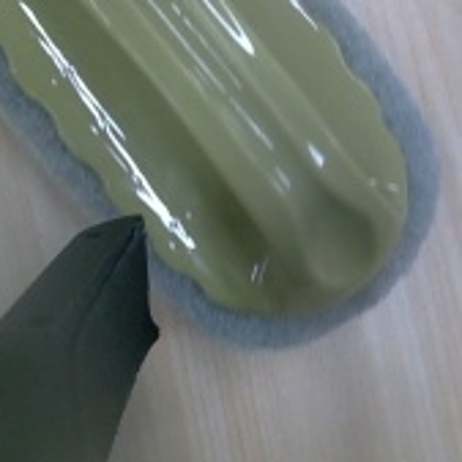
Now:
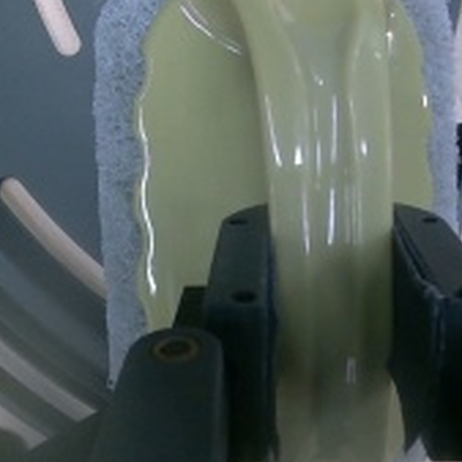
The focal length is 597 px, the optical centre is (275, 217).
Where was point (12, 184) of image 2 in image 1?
out of view
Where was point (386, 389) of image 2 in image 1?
moved
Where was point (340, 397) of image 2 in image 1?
moved
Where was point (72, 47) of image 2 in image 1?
out of view
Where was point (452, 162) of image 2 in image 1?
moved
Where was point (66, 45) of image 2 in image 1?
out of view
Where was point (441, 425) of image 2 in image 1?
on the gripper
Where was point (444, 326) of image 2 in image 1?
on the gripper
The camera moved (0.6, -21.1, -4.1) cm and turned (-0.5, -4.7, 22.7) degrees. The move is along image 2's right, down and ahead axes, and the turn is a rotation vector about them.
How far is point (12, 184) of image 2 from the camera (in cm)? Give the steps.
Same point in image 1: out of view, so can't triangulate
Depth ≈ 18.6 cm
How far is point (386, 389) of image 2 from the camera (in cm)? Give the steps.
Same point in image 1: it moved, so can't triangulate
Depth ≈ 9.6 cm
